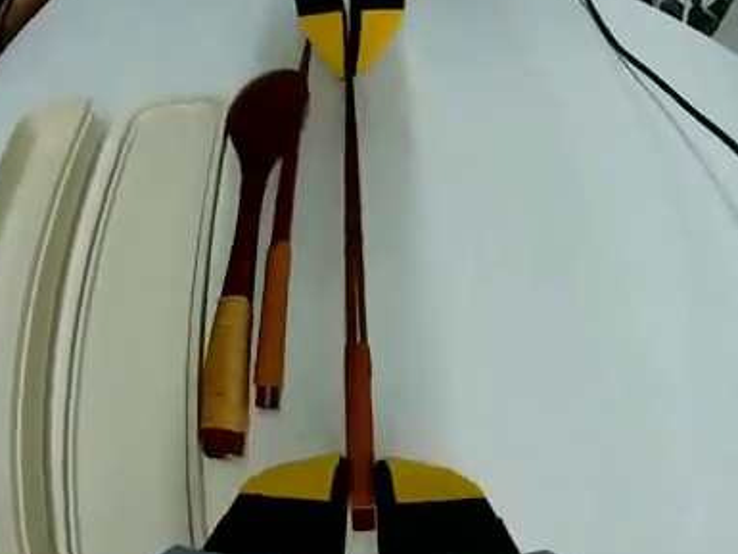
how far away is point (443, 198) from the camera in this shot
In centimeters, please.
approximately 17.1 centimeters
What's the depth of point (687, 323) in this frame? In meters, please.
approximately 0.158 meters
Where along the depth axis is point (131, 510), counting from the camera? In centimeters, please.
approximately 10.3 centimeters
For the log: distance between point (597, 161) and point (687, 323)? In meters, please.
approximately 0.102 meters
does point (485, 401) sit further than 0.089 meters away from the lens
yes
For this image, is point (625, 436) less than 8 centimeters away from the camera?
no
